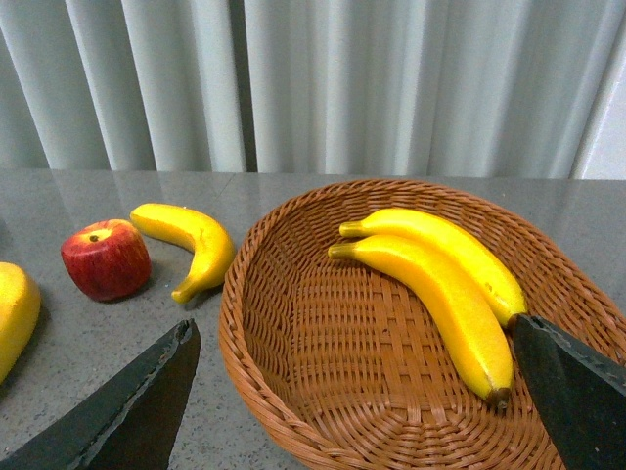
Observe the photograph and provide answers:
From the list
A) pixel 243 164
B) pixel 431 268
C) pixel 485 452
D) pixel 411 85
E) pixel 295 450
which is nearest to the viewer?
pixel 295 450

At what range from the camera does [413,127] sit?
2.007ft

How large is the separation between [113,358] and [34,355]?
0.211ft

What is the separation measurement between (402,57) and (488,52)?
4.89 inches

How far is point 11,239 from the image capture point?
0.461 metres

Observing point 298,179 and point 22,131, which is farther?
point 22,131

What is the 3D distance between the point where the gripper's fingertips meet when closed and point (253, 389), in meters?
0.111

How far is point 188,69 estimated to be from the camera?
0.612 m

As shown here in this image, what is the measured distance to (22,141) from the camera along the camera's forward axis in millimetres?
682

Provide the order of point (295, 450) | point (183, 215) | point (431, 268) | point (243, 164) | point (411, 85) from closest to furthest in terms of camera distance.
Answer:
point (295, 450) → point (431, 268) → point (183, 215) → point (411, 85) → point (243, 164)

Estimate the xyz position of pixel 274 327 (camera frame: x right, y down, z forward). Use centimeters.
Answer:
(-2.9, 6.6, 29.2)

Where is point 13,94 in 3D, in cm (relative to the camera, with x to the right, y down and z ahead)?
(-49.9, -24.1, 64.1)

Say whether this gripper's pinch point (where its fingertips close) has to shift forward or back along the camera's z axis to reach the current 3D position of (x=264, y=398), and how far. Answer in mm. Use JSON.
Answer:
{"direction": "forward", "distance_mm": 90}

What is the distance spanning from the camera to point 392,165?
0.666m

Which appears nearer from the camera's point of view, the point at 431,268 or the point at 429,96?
the point at 431,268

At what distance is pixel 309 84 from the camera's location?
24.08 inches

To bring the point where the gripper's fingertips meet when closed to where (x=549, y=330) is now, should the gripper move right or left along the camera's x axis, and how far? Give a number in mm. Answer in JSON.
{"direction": "right", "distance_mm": 49}

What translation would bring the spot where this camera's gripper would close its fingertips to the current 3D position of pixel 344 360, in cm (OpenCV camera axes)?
(1.4, 6.4, 17.8)

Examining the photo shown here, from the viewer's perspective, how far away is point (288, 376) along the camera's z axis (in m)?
0.264

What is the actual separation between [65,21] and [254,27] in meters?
0.293

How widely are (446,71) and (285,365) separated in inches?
20.44

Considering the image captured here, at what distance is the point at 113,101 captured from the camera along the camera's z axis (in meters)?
0.613

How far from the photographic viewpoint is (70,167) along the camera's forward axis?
2.229 ft

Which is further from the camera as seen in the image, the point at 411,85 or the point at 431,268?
the point at 411,85

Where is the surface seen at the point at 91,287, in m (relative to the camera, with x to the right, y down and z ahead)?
(-0.193, 0.041, 0.337)

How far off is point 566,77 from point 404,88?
0.785ft

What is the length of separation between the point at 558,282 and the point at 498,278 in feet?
0.134
